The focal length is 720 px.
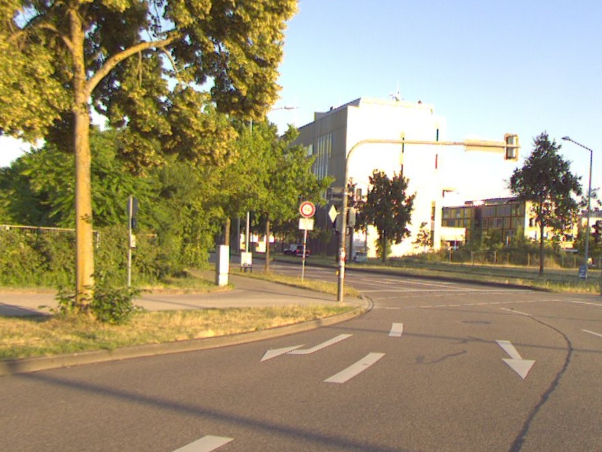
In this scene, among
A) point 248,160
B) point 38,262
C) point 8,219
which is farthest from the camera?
point 248,160

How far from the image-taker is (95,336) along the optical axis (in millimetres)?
10986

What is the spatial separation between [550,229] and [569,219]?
3.62 metres

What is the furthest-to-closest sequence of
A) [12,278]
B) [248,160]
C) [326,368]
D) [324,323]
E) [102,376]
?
[248,160] → [12,278] → [324,323] → [326,368] → [102,376]

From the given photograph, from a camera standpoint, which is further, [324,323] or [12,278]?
[12,278]

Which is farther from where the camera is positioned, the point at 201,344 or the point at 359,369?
the point at 201,344

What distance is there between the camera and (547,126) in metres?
56.6

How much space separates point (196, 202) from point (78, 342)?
23.5 meters

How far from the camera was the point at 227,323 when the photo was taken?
45.9 ft

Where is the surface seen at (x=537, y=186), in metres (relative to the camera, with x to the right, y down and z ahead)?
(18.33, -2.94, 55.93)

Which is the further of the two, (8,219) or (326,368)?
(8,219)

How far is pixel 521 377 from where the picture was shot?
29.4ft

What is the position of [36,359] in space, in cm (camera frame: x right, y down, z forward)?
(-334, 162, 908)

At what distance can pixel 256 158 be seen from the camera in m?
37.8

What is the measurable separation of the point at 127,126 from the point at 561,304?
15.8 m

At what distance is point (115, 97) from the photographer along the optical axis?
13.5 m

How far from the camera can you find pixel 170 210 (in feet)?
104

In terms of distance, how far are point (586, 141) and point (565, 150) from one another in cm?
377

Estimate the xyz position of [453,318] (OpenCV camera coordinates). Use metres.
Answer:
(3.84, 2.24, 17.97)

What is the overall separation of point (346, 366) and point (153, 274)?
66.6ft

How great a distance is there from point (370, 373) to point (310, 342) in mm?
3516

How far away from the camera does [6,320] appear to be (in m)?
12.7

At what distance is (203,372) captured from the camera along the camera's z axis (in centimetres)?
873
